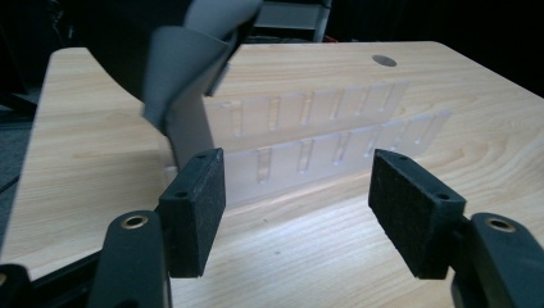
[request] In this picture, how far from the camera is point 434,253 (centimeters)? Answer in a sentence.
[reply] In camera coordinates, point 434,253 has a depth of 7.5 cm.
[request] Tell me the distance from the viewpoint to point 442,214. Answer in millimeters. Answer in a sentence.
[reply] In this image, the depth of point 442,214 is roughly 72 mm.
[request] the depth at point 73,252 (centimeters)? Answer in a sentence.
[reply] From where the picture was taken, point 73,252 is about 21.8 cm away.
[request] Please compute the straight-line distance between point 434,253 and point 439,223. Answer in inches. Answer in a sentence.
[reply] The real-world distance between point 434,253 and point 439,223 is approximately 0.4 in.
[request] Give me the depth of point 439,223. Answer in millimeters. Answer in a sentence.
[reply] The range from the camera to point 439,223 is 73 mm.
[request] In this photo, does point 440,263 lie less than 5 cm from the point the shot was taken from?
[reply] Nope
